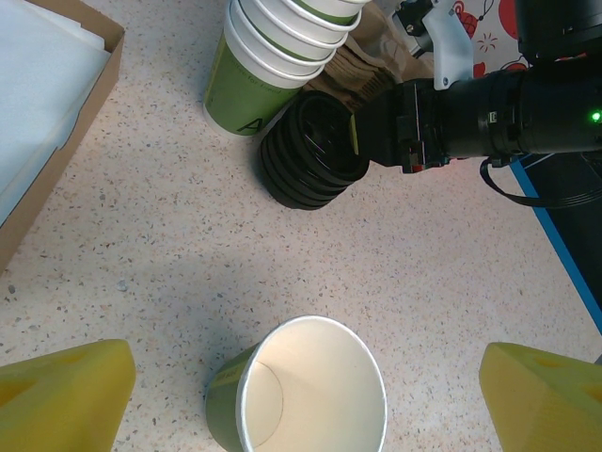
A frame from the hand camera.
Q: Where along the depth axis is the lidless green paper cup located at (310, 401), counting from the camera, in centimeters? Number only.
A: 25.6
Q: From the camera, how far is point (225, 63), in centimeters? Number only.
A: 29.3
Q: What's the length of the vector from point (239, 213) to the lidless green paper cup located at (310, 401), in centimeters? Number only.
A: 16.8
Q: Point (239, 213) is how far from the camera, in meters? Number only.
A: 0.335
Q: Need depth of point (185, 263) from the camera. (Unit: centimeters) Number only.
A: 29.2
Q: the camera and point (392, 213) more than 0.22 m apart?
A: yes
